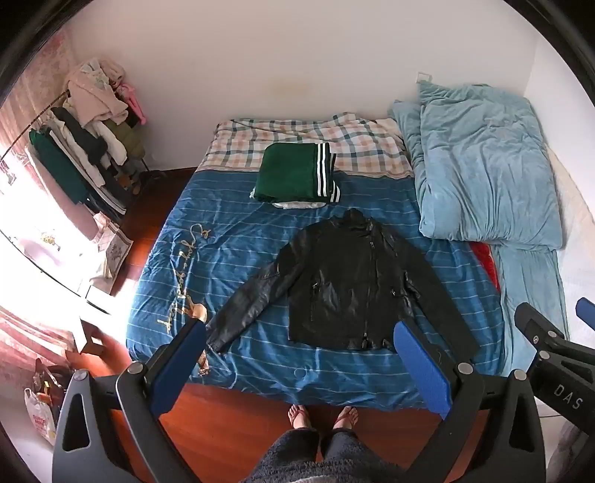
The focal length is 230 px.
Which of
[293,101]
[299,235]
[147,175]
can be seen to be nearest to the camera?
[299,235]

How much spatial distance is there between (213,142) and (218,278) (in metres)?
0.845

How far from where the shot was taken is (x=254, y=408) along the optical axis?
838 mm

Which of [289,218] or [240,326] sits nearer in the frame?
[240,326]

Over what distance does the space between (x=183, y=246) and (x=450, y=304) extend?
958 mm

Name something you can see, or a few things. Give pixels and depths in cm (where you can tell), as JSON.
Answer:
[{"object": "bed", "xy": [231, 237], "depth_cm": 80.2}, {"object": "plaid sheet", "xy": [356, 143], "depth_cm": 95.9}, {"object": "crowded clothes rack", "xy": [89, 141]}, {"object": "plastic bag", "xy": [38, 412]}, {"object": "pale blue duvet", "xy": [483, 163], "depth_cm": 62.3}]

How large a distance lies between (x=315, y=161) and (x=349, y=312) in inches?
20.92

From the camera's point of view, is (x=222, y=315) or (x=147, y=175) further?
(x=147, y=175)

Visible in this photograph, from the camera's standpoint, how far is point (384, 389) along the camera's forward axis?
491 millimetres

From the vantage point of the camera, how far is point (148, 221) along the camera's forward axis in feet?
4.828

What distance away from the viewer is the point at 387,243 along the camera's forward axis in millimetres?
722

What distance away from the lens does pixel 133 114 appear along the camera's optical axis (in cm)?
106.5

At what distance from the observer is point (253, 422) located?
2.631ft

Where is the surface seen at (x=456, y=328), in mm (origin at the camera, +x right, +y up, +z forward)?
(483, -233, 546)

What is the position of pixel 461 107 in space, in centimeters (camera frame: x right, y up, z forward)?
(78.7, 70.1, 71.0)

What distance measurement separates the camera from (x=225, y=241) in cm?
79.6

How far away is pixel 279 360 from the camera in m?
0.562

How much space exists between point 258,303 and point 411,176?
806 millimetres
